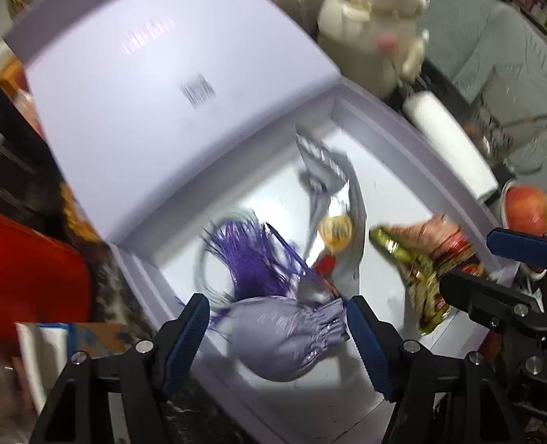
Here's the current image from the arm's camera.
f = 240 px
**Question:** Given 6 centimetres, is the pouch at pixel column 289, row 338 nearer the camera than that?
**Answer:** No.

